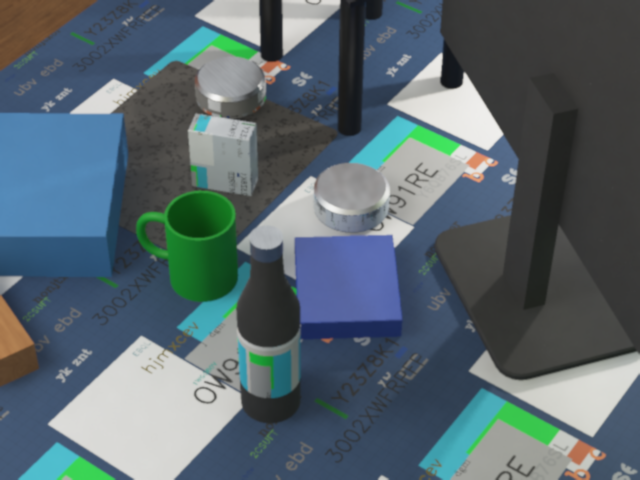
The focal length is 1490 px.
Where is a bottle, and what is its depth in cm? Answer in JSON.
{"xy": [269, 333], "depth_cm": 137.2}
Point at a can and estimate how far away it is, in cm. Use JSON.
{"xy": [230, 87], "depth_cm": 177.5}
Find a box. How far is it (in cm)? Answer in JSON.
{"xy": [347, 287], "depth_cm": 156.0}
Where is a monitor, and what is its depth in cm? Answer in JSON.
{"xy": [554, 182], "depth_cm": 143.7}
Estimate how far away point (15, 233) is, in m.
1.56
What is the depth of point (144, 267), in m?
1.62
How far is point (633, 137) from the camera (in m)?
1.28
